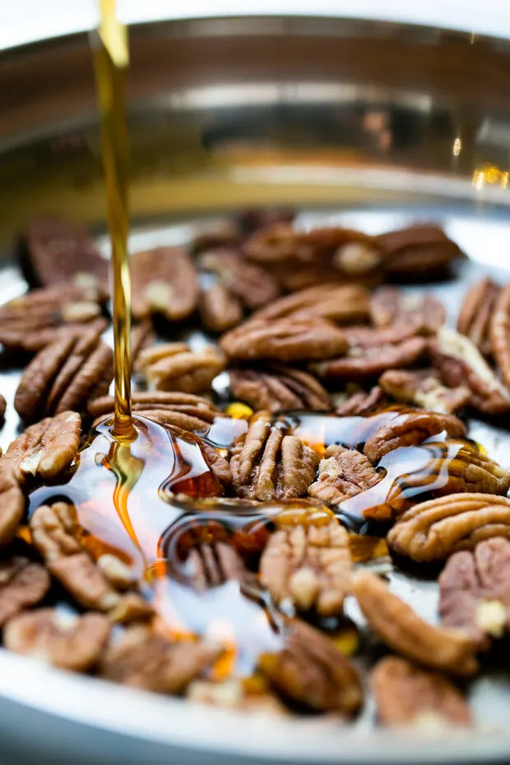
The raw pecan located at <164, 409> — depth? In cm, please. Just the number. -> 31.0
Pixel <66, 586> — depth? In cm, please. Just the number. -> 26.8
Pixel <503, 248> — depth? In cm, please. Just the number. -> 38.6
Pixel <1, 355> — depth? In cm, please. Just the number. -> 33.9
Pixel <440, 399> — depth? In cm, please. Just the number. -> 32.2
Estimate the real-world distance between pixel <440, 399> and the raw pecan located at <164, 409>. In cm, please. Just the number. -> 6.8
